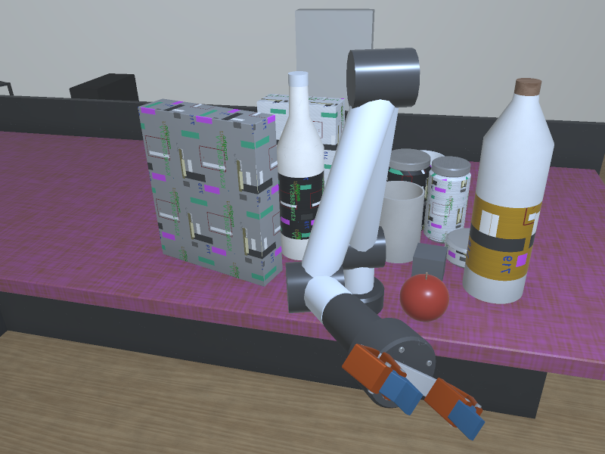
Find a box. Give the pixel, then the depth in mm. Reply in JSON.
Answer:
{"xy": [215, 186], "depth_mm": 771}

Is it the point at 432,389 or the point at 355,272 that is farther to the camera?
the point at 355,272

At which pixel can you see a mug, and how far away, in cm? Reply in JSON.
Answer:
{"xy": [401, 219], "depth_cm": 82.4}

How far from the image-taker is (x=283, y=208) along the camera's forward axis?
2.781ft

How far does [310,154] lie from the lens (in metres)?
0.793

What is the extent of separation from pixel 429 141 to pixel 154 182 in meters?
0.707

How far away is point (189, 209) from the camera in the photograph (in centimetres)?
82.2

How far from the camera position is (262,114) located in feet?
2.396

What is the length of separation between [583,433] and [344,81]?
196.3 centimetres

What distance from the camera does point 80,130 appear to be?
1.500 meters

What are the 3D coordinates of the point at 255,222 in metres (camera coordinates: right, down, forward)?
(-0.068, -0.007, 0.761)

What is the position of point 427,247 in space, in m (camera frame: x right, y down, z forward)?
(0.196, 0.031, 0.816)

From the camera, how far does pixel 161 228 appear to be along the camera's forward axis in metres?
0.878

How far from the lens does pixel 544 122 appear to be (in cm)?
65.9

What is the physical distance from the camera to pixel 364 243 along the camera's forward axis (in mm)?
678

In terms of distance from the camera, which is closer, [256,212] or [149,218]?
[256,212]

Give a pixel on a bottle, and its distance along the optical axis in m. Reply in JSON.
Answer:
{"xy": [508, 198], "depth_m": 0.683}

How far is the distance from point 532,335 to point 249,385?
3.925 ft

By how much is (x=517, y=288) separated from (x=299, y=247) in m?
0.341

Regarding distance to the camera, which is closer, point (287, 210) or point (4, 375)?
point (287, 210)
